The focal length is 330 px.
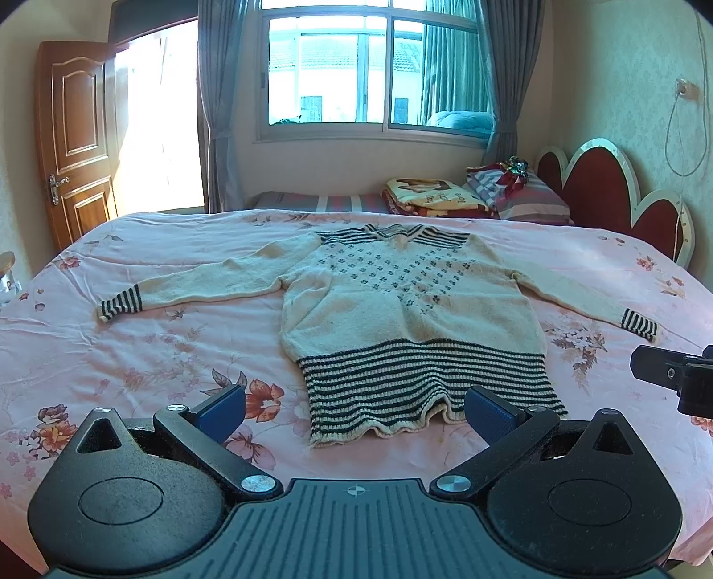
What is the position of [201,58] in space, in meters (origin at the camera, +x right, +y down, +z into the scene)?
(-0.954, -1.539, 1.446)

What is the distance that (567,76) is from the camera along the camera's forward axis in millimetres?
1507

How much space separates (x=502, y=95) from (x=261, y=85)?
5.220 ft

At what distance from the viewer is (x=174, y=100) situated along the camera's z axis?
7.043ft

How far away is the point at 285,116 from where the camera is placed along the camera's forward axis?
6.535 feet

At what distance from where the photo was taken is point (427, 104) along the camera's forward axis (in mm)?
2013

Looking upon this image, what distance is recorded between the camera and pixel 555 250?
710 mm

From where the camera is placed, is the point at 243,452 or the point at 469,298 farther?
the point at 469,298

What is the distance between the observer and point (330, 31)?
1.645 metres

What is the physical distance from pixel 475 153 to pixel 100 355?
2.373 m

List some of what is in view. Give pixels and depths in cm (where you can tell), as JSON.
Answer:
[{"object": "curtained window", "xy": [370, 76]}, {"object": "red scalloped headboard", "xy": [615, 196], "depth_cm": 129.2}, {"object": "folded patterned blanket", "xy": [428, 196], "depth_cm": 162.9}, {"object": "wooden door", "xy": [76, 138]}, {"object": "cream knitted sweater", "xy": [401, 307], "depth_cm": 46.8}, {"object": "pink floral bedspread", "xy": [134, 356], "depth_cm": 36.3}]

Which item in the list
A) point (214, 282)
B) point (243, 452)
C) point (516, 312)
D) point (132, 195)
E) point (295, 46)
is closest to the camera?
point (243, 452)

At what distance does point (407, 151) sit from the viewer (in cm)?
204.1

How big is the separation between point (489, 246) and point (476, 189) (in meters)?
1.382

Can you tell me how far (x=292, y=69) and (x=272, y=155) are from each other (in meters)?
0.644

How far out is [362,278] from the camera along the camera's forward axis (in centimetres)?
54.4

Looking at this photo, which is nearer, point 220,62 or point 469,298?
point 469,298

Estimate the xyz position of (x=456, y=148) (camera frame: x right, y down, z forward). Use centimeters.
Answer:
(68.2, -110.6, 204.1)
